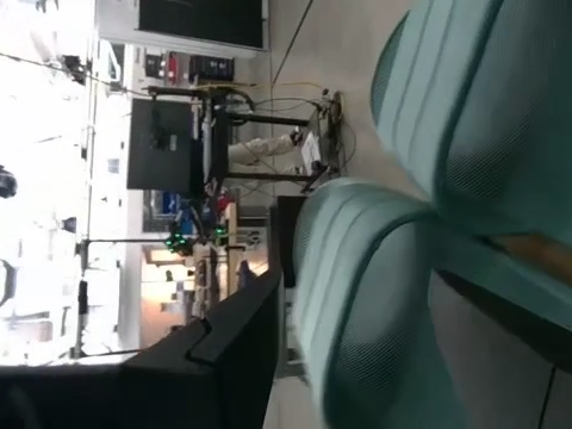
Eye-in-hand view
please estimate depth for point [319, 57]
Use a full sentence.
From the lens, point [319, 57] is about 328 cm away.
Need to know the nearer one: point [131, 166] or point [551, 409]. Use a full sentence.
Of point [131, 166] and point [551, 409], the lower depth value goes to point [551, 409].
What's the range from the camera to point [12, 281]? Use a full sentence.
The picture puts point [12, 281] at a depth of 368 cm.
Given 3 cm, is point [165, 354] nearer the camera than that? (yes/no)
No
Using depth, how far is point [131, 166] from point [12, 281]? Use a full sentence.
From point [131, 166] to point [12, 281] it is 193 cm.
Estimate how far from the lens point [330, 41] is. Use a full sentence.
The camera depth at point [330, 41] is 305 cm.
